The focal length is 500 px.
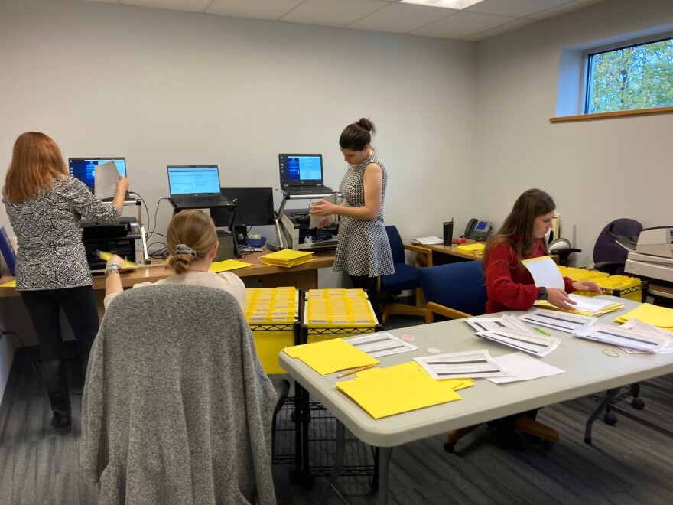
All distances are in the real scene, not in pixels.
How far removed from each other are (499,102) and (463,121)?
39 centimetres

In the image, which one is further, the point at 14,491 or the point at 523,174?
the point at 523,174

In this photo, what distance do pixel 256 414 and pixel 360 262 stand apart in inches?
66.3

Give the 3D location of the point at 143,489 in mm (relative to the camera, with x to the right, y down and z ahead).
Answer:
(-495, 607, 1290)

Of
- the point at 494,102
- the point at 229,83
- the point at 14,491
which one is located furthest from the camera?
the point at 494,102

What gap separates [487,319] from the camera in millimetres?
2018

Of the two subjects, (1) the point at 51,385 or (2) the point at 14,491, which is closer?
(2) the point at 14,491

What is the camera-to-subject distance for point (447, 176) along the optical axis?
193 inches

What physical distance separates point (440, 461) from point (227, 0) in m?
3.12

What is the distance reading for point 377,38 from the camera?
172 inches

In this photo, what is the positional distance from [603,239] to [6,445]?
390 centimetres

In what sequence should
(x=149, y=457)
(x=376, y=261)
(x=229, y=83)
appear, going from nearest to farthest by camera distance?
1. (x=149, y=457)
2. (x=376, y=261)
3. (x=229, y=83)

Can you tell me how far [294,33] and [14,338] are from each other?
121 inches

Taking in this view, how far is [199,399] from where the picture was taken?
1.31m

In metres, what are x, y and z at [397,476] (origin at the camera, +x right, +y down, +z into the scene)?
(0.27, 0.99, 2.22)

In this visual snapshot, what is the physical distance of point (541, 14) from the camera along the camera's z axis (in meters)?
3.91

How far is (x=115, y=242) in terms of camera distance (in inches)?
119

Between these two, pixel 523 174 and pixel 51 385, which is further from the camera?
pixel 523 174

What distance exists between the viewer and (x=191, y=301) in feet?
4.03

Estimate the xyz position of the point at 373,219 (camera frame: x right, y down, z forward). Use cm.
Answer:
(22, -19, 297)

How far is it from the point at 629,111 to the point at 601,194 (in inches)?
24.4

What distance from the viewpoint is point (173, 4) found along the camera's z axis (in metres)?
3.48

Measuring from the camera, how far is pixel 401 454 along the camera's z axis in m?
2.38
